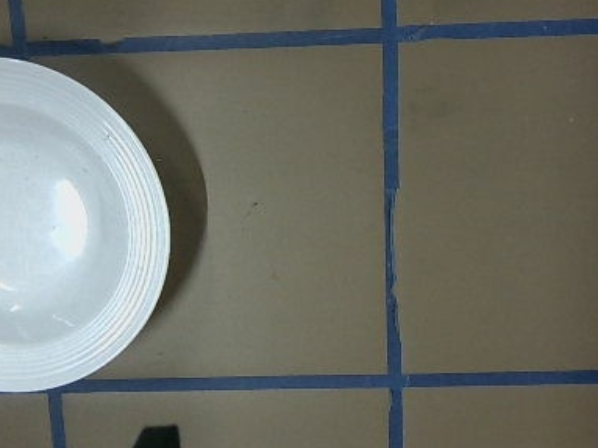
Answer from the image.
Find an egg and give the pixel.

This photo doesn't show any egg.

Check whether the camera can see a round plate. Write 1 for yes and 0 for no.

1

